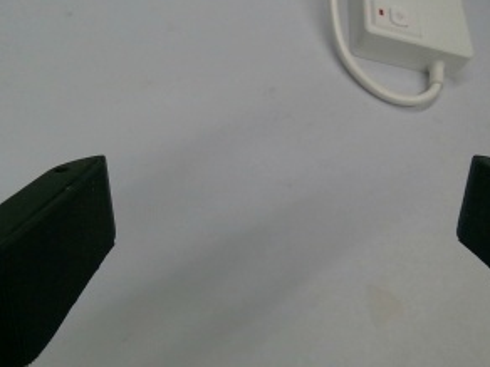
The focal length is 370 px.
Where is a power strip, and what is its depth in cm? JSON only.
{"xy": [408, 31], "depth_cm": 25.7}
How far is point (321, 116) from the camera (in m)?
0.238
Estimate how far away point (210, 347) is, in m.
0.164
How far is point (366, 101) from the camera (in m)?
0.252
